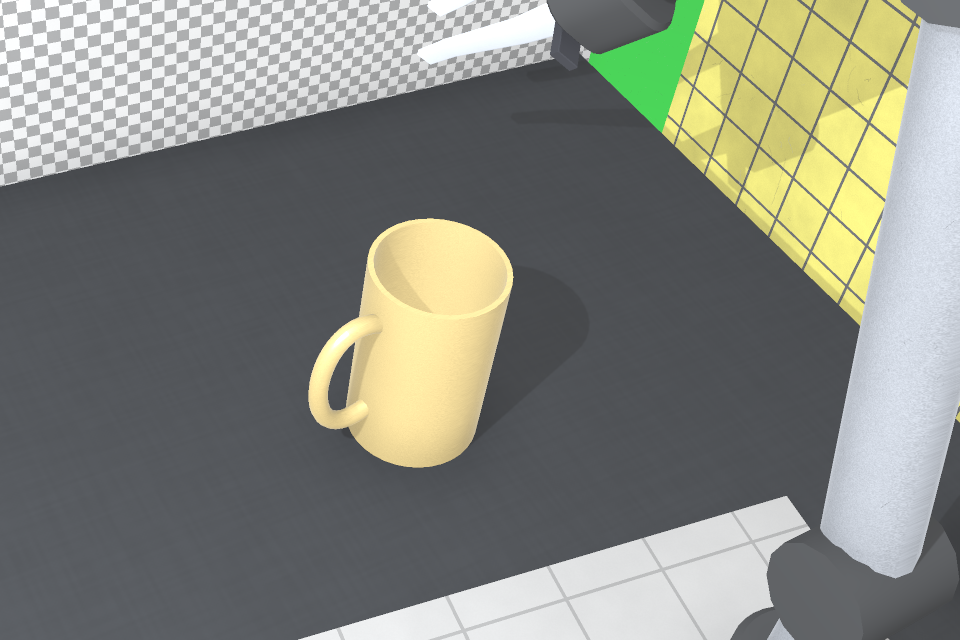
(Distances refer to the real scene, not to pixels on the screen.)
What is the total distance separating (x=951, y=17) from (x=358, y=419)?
1.274 ft

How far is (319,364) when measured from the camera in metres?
0.677

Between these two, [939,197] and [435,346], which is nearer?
[939,197]

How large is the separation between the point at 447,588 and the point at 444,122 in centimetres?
39.2

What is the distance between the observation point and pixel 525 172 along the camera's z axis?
0.946 metres

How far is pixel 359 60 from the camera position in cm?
94.2

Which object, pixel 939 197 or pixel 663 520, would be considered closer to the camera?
pixel 939 197

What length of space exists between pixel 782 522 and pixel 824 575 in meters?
0.186

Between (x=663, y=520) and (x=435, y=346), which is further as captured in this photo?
(x=663, y=520)

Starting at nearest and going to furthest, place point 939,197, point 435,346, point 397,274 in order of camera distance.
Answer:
point 939,197 → point 435,346 → point 397,274

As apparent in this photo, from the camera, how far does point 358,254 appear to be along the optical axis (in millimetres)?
858

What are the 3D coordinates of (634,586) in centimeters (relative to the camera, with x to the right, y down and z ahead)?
(8.0, 13.8, 71.1)

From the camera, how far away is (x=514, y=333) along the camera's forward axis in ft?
2.728

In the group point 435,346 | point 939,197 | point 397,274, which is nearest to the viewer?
point 939,197

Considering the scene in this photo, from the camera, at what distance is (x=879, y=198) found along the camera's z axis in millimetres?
1036

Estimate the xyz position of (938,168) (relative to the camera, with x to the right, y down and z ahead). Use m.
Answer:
(0.159, -0.053, 0.475)

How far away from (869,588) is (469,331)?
0.741 ft

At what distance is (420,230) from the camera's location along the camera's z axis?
28.24 inches

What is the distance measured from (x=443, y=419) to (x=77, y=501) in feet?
0.626

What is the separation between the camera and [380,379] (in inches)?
27.84

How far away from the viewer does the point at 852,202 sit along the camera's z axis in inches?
41.77

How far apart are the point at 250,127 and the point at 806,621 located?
0.519 meters

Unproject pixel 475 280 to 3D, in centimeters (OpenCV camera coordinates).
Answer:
(-0.2, -2.1, 73.3)
